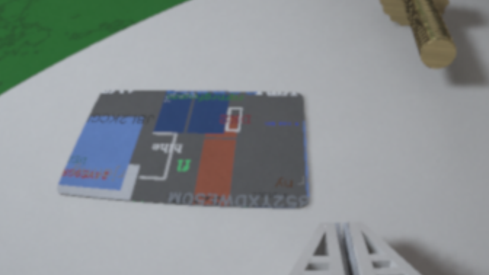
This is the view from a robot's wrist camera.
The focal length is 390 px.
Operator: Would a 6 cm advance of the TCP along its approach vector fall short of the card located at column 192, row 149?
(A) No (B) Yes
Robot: A
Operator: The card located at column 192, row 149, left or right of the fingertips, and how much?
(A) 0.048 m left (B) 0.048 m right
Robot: A
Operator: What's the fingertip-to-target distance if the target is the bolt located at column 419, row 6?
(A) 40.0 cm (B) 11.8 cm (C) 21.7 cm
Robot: B
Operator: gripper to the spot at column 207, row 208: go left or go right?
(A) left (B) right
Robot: A
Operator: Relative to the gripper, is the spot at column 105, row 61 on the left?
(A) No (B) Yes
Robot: B
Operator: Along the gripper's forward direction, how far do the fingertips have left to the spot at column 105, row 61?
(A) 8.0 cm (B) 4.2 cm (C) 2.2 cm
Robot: A
